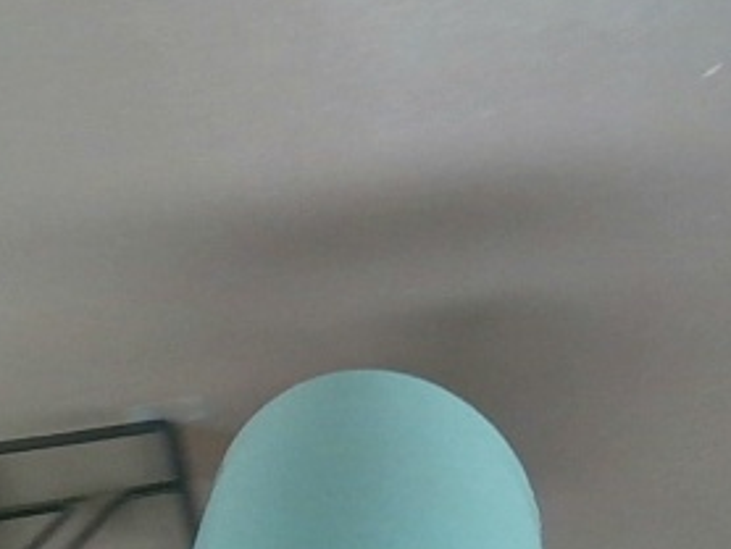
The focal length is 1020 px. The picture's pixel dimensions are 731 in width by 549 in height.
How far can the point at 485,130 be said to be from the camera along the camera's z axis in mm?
395

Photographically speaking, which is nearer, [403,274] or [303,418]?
[303,418]

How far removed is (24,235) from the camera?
419 millimetres

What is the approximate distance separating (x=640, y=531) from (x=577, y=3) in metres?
0.22

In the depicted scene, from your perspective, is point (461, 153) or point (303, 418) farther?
point (461, 153)

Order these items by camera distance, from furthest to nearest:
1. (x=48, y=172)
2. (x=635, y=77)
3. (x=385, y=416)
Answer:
1. (x=48, y=172)
2. (x=635, y=77)
3. (x=385, y=416)

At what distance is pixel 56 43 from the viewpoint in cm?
40.3

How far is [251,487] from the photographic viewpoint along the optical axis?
0.17 metres

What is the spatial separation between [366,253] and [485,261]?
47 mm

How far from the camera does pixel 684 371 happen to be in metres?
0.41

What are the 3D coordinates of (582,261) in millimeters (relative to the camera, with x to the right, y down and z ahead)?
(87, -5, 402)

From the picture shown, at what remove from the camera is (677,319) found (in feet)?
1.32

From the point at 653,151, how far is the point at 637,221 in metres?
0.03

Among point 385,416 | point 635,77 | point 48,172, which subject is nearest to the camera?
point 385,416

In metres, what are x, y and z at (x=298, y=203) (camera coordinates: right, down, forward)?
(-0.026, -0.028, 0.407)

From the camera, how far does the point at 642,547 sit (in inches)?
16.62

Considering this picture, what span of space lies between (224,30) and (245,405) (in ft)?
0.50

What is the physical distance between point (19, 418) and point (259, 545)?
12.37 inches

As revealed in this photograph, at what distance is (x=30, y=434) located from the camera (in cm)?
43.5

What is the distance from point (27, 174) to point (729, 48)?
279 millimetres

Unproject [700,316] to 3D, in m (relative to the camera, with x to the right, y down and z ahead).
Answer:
(0.135, 0.017, 0.402)

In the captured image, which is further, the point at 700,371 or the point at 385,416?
the point at 700,371

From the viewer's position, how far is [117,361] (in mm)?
426
